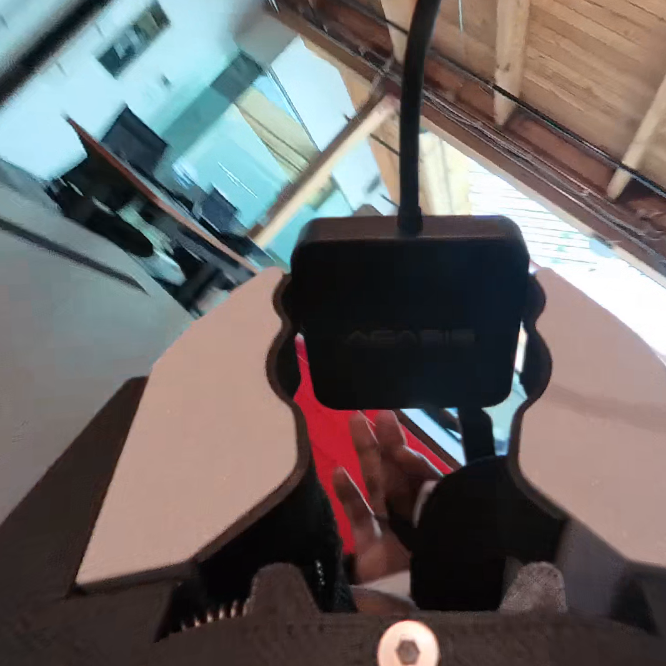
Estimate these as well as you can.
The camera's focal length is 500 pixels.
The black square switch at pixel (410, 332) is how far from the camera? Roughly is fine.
Close to 14 cm.
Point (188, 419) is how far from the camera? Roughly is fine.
Close to 9 cm.
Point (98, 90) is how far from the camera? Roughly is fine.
Close to 505 cm.
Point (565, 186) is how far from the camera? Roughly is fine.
Close to 421 cm.
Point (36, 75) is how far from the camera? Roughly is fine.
Close to 448 cm.
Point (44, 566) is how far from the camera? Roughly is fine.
Close to 7 cm.
